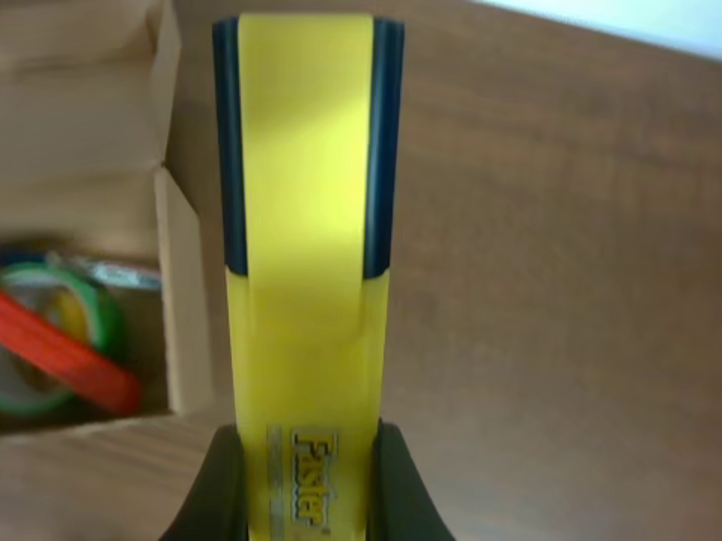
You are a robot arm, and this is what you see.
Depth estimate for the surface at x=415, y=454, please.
Roughly 13.6 in
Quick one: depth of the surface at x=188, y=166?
Roughly 14.2 in
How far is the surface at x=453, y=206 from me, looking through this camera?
Roughly 15.1 in
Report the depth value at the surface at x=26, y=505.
Roughly 11.9 in
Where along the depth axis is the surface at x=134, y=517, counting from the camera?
Roughly 12.2 in
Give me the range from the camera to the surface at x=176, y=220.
Roughly 11.0 in
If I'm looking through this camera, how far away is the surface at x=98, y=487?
Roughly 12.2 in
